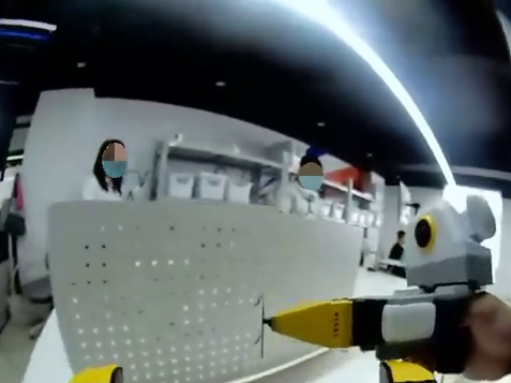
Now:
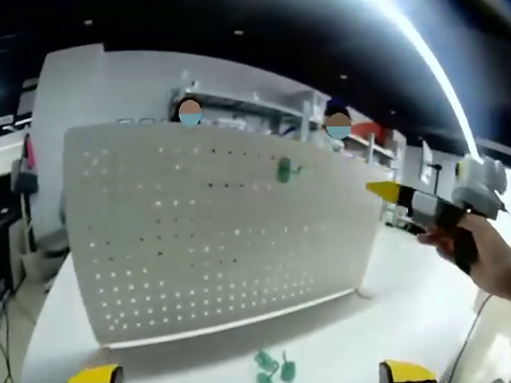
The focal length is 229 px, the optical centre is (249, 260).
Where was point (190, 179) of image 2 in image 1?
[166, 254]
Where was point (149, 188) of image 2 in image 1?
[127, 262]
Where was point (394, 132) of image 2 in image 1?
[372, 174]
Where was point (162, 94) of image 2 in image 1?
[146, 145]
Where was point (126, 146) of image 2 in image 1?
[105, 220]
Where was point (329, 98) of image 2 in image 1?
[308, 146]
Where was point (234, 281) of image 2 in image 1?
[213, 349]
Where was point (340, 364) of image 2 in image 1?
out of view
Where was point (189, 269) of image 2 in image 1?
[168, 339]
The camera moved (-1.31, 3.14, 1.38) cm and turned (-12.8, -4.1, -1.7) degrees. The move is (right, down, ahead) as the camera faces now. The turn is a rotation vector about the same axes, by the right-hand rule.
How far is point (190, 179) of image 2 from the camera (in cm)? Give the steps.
Match in image 1: (166, 254)
Lens distortion: too large to triangulate
Estimated depth ≈ 30.3 cm
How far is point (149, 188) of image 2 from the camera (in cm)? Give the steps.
Match in image 1: (127, 262)
Lens distortion: too large to triangulate
Estimated depth ≈ 28.0 cm
